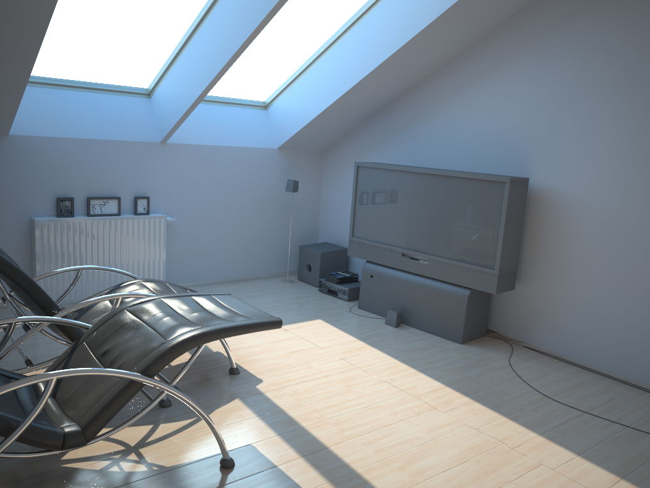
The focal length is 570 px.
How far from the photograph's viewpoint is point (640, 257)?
4169 mm

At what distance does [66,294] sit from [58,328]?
0.72 m

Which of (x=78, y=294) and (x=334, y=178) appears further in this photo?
(x=334, y=178)

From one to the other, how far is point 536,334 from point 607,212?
3.87 ft

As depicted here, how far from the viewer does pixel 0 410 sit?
7.41 feet

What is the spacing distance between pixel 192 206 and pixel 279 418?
124 inches

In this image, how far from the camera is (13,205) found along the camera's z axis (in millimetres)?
4920

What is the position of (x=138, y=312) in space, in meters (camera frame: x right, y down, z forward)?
(-0.99, 0.36, 3.04)

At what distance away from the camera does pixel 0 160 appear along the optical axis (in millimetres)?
4796

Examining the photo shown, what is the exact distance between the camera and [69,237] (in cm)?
514

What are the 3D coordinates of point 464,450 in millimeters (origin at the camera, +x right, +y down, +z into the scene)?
(774, 1146, 3175)

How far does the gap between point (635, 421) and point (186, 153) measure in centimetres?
452

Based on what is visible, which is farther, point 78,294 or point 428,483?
point 78,294

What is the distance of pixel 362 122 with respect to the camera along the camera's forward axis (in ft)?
20.8

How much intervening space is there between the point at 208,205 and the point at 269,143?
1014 mm

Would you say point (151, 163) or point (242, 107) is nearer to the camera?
point (151, 163)

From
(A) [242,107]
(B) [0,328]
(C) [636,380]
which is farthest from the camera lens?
(A) [242,107]

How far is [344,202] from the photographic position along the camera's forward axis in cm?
669

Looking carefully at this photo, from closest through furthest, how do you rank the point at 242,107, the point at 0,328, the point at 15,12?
the point at 15,12 < the point at 0,328 < the point at 242,107

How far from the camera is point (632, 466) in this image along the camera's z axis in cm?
314

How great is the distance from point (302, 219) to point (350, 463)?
13.8ft

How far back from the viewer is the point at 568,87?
451 centimetres

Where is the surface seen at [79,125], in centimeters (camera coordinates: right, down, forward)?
(-223, -108, 520)
